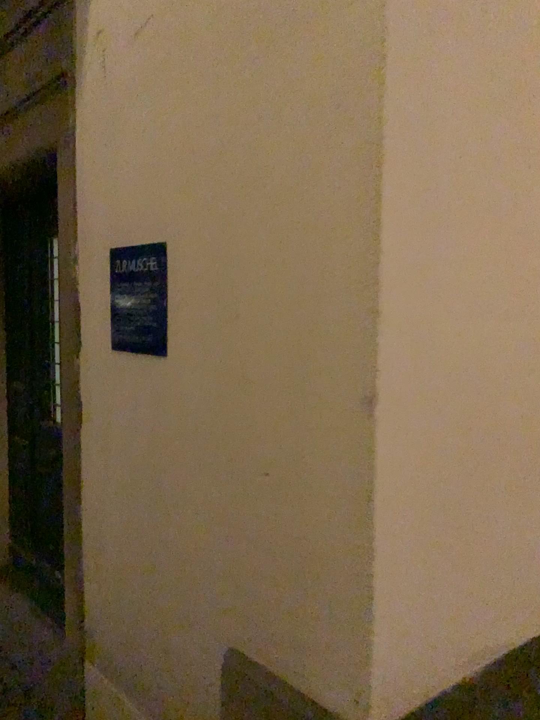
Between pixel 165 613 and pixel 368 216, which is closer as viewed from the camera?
pixel 368 216

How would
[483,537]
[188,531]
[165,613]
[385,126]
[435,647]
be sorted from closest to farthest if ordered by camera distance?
1. [385,126]
2. [435,647]
3. [483,537]
4. [188,531]
5. [165,613]

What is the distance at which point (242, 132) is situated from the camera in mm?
1219

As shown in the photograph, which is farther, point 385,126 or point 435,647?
point 435,647

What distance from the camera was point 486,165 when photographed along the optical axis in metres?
1.15

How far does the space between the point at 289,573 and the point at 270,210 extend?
2.36 feet

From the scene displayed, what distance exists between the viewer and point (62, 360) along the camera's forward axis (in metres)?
1.94

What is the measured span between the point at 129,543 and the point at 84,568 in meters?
0.35

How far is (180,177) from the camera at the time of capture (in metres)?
1.39

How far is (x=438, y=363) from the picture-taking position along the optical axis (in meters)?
1.10

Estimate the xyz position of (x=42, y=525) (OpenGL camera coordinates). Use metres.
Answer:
(-1.17, -0.90, -3.06)

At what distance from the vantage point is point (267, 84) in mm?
1158

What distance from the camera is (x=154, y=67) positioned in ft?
4.75

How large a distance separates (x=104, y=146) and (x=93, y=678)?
164 cm

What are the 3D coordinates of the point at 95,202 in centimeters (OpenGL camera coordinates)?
(-50, 44, -173)

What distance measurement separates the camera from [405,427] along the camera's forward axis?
1.05 metres

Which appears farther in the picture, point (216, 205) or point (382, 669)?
point (216, 205)

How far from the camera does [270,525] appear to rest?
1.22 metres

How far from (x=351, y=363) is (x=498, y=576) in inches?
25.2

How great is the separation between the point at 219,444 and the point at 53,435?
193 cm

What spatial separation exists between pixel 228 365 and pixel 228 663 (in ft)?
2.16

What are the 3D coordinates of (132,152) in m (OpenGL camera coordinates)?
(-0.36, 0.52, -1.55)

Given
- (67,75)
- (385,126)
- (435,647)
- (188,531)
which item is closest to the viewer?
(385,126)
